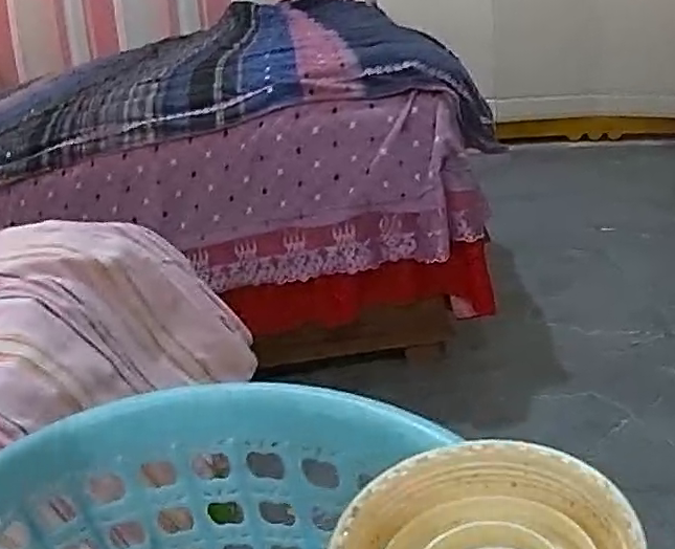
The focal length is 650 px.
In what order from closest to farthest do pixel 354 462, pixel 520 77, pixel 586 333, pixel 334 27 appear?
pixel 354 462 < pixel 586 333 < pixel 334 27 < pixel 520 77

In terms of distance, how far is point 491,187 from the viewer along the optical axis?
1.89 m

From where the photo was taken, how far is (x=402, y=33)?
1154 millimetres

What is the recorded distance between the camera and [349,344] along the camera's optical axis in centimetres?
106.1

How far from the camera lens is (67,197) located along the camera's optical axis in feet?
2.98

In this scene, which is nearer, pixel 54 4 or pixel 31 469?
pixel 31 469

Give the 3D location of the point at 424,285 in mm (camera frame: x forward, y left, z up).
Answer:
(972, -131, -16)

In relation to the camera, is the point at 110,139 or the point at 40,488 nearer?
the point at 40,488

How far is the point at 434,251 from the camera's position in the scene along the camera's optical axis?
0.91 meters

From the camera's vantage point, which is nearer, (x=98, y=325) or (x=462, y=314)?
(x=98, y=325)

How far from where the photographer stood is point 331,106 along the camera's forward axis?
0.88 metres

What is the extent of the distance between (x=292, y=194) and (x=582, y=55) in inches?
67.22

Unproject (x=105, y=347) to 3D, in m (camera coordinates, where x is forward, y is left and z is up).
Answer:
(0.422, 0.161, -0.043)

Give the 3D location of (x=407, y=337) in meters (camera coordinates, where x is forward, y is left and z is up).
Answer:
(1.057, -0.115, -0.104)

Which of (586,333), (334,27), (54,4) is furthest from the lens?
(54,4)

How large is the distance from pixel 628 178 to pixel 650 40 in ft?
2.30

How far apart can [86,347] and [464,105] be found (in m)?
0.68

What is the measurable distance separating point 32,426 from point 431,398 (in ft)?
2.55

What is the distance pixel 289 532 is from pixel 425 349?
2.919ft

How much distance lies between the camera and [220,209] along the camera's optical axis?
0.93 m

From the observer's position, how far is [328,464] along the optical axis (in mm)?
225

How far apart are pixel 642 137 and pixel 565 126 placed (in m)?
0.32

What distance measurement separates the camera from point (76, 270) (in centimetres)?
43.7
